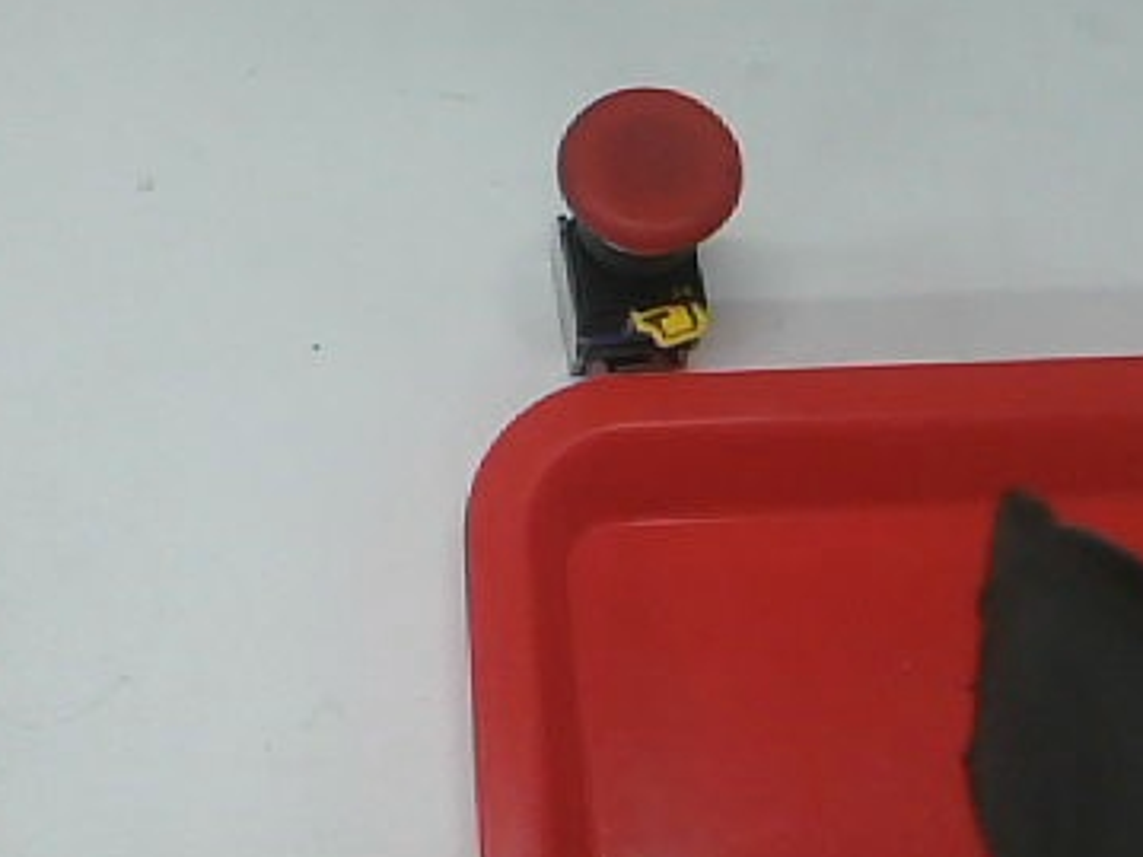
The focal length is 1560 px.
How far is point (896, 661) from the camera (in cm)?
34.8
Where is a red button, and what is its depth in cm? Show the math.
Location: (644, 160)
Edges: (558, 172), (740, 172)
Size in the image = 740 - 558 = 182 px
Real size: about 3.7 cm
Distance from the camera = focal length * real size / size in the image = 1560 * 3.7 / 182 = 31.7 cm
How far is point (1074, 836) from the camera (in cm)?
9.5
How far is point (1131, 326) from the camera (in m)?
0.389
